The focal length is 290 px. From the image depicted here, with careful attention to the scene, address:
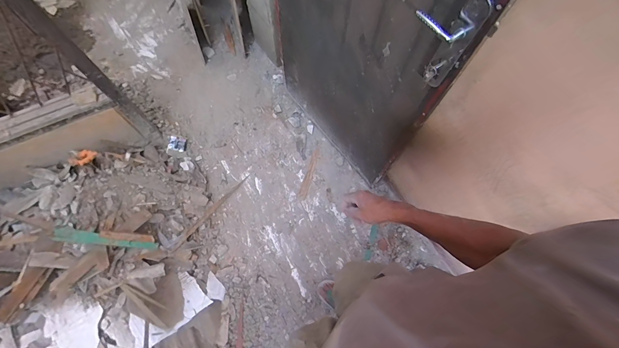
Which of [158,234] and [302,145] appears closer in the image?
[158,234]

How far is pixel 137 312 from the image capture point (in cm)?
120.5

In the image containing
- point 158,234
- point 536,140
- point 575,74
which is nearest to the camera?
point 575,74

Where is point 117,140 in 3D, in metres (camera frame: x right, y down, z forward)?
(-0.972, -0.170, 1.440)

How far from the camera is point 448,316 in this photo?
0.258 metres

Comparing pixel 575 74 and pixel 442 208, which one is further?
pixel 442 208

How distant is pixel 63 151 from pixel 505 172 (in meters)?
1.840

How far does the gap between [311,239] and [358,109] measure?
0.685m

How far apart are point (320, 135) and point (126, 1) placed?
1668 millimetres

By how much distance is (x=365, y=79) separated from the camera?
999 mm

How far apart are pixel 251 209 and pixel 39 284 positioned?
892 millimetres

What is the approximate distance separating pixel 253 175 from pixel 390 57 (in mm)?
976

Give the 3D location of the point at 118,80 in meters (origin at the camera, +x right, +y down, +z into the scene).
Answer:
(-1.159, -0.565, 1.731)

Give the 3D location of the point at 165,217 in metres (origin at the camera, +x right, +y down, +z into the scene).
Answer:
(-0.693, 0.211, 1.369)

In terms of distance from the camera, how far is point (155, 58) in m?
1.808

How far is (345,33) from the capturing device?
945mm

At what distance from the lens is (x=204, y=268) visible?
4.478 feet

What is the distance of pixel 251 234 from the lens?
1447 millimetres

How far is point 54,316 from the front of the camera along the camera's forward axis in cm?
117.5

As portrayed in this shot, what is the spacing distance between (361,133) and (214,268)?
94.8cm

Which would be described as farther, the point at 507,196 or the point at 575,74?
the point at 507,196

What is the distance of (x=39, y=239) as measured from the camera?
3.937 ft

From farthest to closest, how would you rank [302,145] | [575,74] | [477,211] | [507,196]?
1. [302,145]
2. [477,211]
3. [507,196]
4. [575,74]
